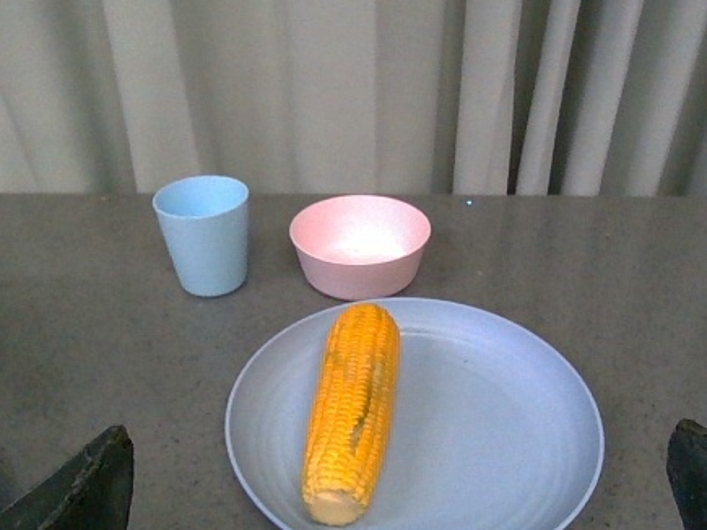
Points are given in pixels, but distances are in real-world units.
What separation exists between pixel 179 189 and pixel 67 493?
1.644 feet

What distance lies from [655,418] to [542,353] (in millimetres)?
84

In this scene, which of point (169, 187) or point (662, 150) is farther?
point (662, 150)

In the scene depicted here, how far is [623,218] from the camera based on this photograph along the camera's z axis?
0.681 meters

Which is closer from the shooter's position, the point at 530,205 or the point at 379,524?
the point at 379,524

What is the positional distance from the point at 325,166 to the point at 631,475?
0.453 metres

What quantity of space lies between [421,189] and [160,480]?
0.463 meters

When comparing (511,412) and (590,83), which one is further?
(590,83)

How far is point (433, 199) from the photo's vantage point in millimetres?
724

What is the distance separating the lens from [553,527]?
327 millimetres

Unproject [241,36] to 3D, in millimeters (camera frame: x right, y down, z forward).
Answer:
(-114, -232, 667)

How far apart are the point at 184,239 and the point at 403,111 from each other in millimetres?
288

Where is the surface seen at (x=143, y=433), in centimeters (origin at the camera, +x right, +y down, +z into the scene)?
(-13.7, 11.0, 41.6)

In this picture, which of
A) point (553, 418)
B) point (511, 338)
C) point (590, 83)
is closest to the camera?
point (553, 418)

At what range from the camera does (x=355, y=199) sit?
0.613m

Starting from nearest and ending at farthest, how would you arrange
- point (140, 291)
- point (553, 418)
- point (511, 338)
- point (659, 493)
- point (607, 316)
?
point (659, 493), point (553, 418), point (511, 338), point (607, 316), point (140, 291)

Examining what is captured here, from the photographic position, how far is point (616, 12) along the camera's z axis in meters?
0.602

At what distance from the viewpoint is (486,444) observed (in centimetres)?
39.9

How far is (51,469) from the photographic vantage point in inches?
15.32

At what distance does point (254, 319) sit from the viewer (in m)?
0.527

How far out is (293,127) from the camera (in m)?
0.701

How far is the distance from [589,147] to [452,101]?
0.152 metres

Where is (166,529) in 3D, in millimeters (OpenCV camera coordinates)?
(-104, 147, 351)
